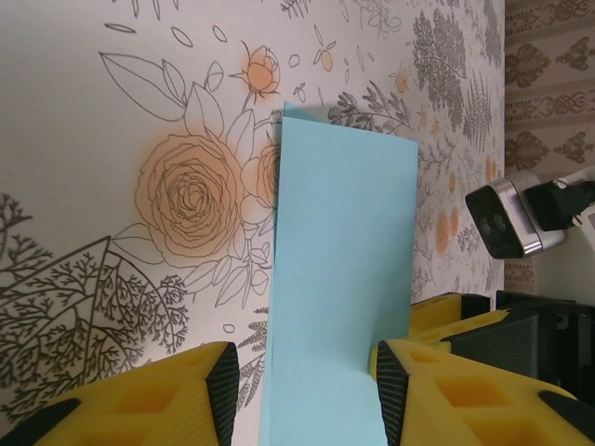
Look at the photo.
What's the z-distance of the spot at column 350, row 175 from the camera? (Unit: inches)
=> Approximately 6.4 inches.
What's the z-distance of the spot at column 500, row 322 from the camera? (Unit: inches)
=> Approximately 5.7 inches.
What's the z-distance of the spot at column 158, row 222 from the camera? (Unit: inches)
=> Approximately 4.1 inches.
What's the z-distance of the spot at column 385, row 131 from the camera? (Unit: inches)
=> Approximately 8.7 inches.
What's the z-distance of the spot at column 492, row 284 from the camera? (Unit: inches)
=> Approximately 20.5 inches.
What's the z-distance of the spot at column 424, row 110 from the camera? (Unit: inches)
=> Approximately 10.9 inches.
